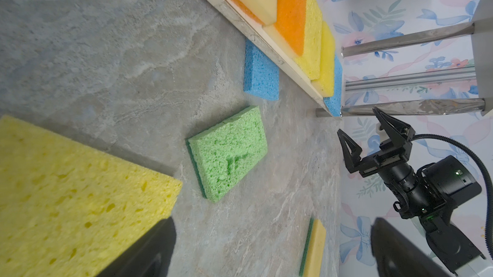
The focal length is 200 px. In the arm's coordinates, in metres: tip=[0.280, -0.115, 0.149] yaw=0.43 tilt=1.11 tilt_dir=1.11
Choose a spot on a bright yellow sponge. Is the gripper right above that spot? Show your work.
Bright yellow sponge: at (323, 83)
Spot straight below the gripper: (135, 195)
Error right in the picture ≈ 0.253 m
Error up in the picture ≈ 0.130 m
Picture right, in the arm's axes = (cos(yaw), sin(yaw)) = (cos(0.43), sin(0.43)) = (0.909, 0.417)
Picture up, in the arm's axes = (-sin(yaw), cos(yaw)) = (-0.417, 0.909)
Move = error right × picture right + error up × picture up = 0.253 × (0.909, 0.417) + 0.130 × (-0.417, 0.909) = (0.176, 0.224) m
Goal = tip + move = (0.280, -0.115) + (0.176, 0.224) = (0.456, 0.109) m
Distance to move = √(0.176² + 0.224²) = 0.285 m
Lined up (within 0.02 m)? 0.285 ≥ 0.02, so no
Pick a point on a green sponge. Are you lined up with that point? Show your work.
Green sponge: at (227, 149)
Spot straight below the gripper: (135, 195)
Error right in the picture ≈ 0.095 m
Error up in the picture ≈ 0.029 m
Picture right, in the arm's axes = (cos(yaw), sin(yaw)) = (cos(0.43), sin(0.43)) = (0.909, 0.417)
Picture up, in the arm's axes = (-sin(yaw), cos(yaw)) = (-0.417, 0.909)
Move = error right × picture right + error up × picture up = 0.095 × (0.909, 0.417) + 0.029 × (-0.417, 0.909) = (0.074, 0.066) m
Goal = tip + move = (0.280, -0.115) + (0.074, 0.066) = (0.354, -0.049) m
Distance to move = √(0.074² + 0.066²) = 0.099 m
Lined up (within 0.02 m)? 0.099 ≥ 0.02, so no
